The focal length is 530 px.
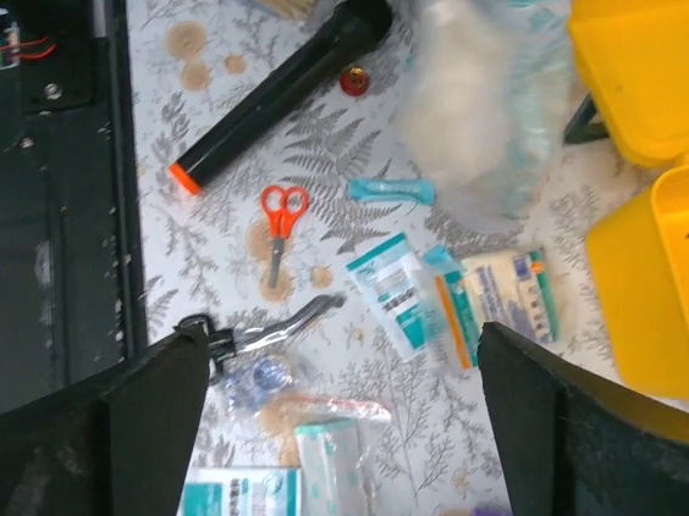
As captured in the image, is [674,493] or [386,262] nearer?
[674,493]

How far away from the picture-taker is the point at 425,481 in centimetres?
42.3

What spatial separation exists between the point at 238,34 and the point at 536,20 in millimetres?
425

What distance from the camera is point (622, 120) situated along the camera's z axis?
14.74 inches

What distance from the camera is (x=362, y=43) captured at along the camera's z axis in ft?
1.53

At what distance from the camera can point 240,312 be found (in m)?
0.46

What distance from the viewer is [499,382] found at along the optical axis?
129 mm

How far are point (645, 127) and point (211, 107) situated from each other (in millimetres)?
363

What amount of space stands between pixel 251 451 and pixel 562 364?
0.37 meters

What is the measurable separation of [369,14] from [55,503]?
0.46m

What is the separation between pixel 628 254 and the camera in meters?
0.38

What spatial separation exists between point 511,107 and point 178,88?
0.43m

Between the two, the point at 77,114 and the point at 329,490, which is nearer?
the point at 329,490

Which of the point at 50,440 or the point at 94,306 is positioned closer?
the point at 50,440

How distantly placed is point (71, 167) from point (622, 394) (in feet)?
1.67

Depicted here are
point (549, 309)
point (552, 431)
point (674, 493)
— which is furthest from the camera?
point (549, 309)

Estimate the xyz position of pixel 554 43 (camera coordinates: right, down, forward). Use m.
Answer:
(0.056, -0.058, 0.142)

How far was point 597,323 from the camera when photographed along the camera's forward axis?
0.44m

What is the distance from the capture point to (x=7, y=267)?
18.48 inches

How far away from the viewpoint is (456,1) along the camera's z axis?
14.0 centimetres

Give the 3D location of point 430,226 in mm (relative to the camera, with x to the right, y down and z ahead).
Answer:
(76, -28, 465)

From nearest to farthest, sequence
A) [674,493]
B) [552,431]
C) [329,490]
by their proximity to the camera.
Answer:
[674,493]
[552,431]
[329,490]

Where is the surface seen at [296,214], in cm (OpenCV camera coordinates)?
(-4.3, -3.9, 47.0)
